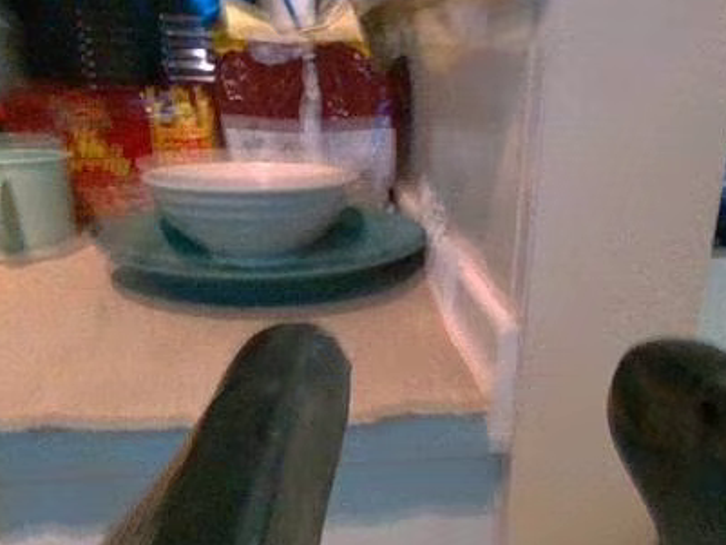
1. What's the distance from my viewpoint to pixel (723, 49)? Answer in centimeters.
29.1
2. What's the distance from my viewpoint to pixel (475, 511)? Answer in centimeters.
35.0
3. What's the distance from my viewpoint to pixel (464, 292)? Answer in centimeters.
39.7
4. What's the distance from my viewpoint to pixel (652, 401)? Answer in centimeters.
8.9
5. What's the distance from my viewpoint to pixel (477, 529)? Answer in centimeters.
35.4
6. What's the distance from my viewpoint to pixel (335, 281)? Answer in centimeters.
48.4
